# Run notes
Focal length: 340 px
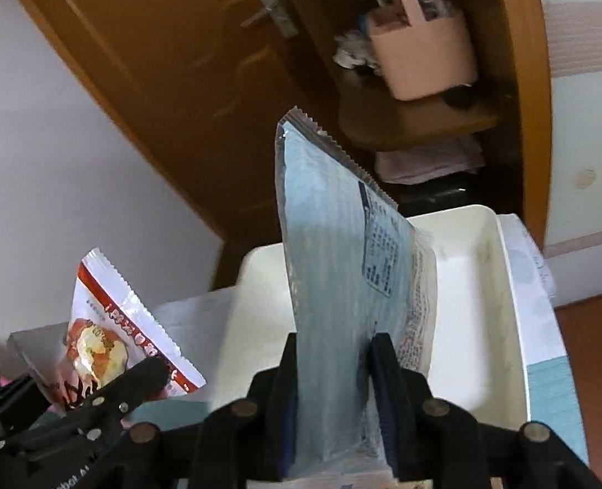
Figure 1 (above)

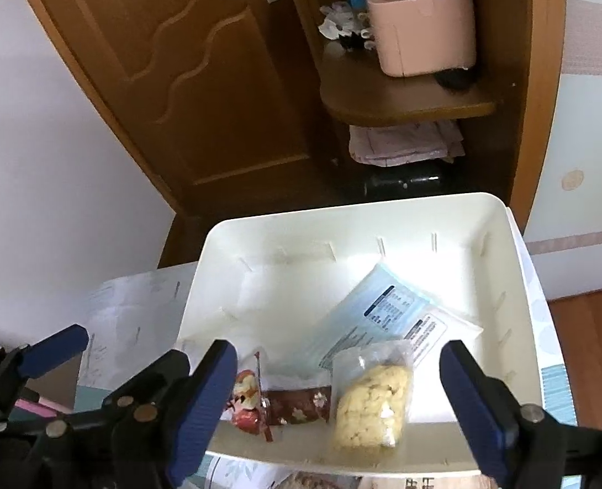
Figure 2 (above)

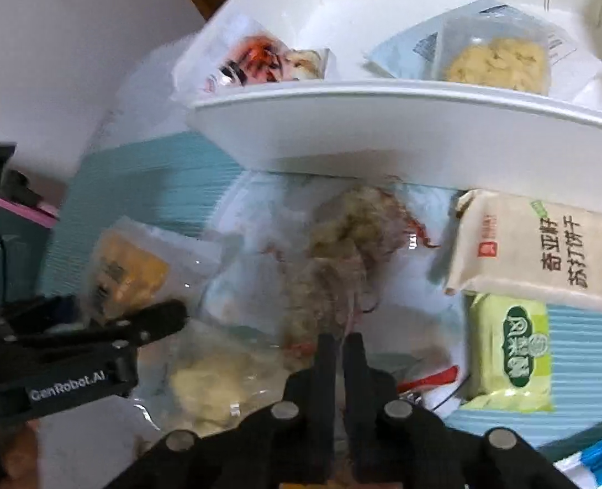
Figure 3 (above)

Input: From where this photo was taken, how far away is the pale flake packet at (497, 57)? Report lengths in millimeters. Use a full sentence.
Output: The camera sees the pale flake packet at (497, 57) at a depth of 134 mm.
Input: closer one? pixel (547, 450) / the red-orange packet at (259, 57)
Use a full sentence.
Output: Out of pixel (547, 450) and the red-orange packet at (259, 57), closest to the camera is pixel (547, 450).
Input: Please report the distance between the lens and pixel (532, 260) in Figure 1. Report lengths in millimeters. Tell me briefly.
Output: Pixel (532, 260) in Figure 1 is at a depth of 331 mm.
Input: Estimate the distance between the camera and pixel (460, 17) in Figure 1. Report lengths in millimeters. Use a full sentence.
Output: The camera is separated from pixel (460, 17) in Figure 1 by 418 mm.
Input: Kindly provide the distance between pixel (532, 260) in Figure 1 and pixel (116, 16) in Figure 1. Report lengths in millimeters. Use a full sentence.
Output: The segment joining pixel (532, 260) in Figure 1 and pixel (116, 16) in Figure 1 has a length of 1314 mm.
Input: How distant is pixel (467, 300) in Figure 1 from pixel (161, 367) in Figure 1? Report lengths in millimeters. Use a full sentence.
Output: Going straight from pixel (161, 367) in Figure 1 to pixel (467, 300) in Figure 1 covers 323 mm.
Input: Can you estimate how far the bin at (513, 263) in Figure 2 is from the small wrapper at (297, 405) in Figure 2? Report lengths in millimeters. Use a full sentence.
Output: The distance of the small wrapper at (297, 405) in Figure 2 from the bin at (513, 263) in Figure 2 is about 226 mm.
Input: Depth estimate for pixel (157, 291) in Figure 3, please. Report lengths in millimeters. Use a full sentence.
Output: The estimated depth of pixel (157, 291) in Figure 3 from the camera is 171 mm.
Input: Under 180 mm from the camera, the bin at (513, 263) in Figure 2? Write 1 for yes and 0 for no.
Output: 0
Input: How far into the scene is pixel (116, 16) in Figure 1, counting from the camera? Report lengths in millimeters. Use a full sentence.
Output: The image puts pixel (116, 16) in Figure 1 at a depth of 831 mm.
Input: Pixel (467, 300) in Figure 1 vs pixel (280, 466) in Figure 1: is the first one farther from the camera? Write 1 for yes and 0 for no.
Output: 1
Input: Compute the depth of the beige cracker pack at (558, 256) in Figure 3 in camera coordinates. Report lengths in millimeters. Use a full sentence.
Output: From where the picture was taken, the beige cracker pack at (558, 256) in Figure 3 is about 121 mm away.
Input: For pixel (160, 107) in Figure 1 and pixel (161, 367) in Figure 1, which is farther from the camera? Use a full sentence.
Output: Of pixel (160, 107) in Figure 1 and pixel (161, 367) in Figure 1, the camera is farther from pixel (160, 107) in Figure 1.
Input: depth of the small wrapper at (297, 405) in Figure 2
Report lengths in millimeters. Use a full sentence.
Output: The camera is separated from the small wrapper at (297, 405) in Figure 2 by 277 mm.
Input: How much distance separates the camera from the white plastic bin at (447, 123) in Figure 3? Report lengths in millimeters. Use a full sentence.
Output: The estimated depth of the white plastic bin at (447, 123) in Figure 3 from the camera is 120 mm.
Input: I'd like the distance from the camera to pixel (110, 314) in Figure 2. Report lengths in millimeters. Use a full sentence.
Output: The image puts pixel (110, 314) in Figure 2 at a depth of 477 mm.
